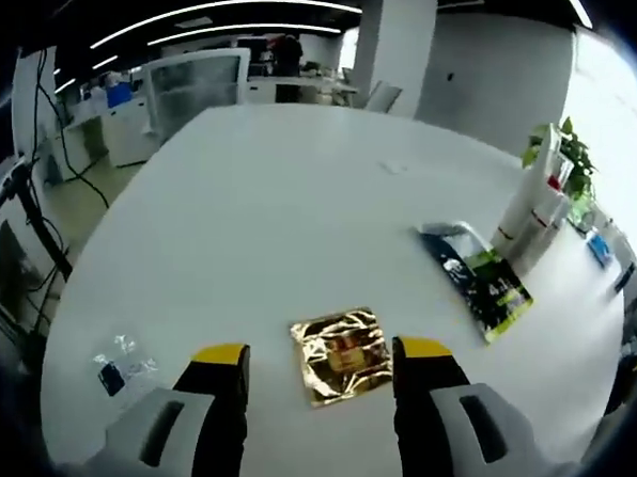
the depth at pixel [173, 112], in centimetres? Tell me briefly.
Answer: It's 68.3 cm away.
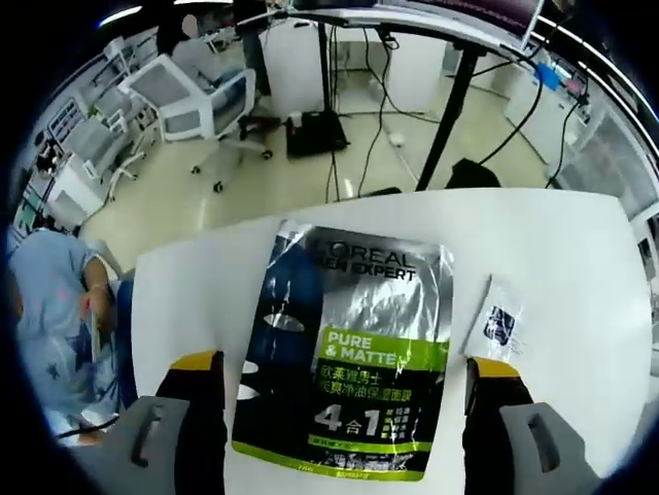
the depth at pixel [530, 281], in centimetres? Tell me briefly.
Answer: It's 12.8 cm away.
